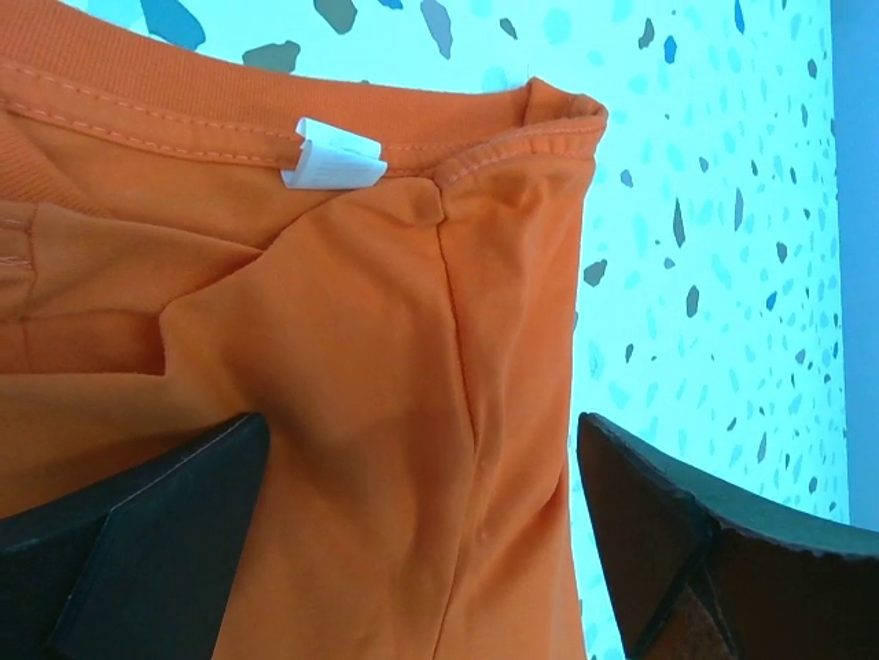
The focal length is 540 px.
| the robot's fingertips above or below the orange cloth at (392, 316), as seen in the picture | Below |
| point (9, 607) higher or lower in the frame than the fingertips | Lower |
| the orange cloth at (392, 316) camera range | 6.2 in |
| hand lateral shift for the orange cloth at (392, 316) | Left 0.3 in |
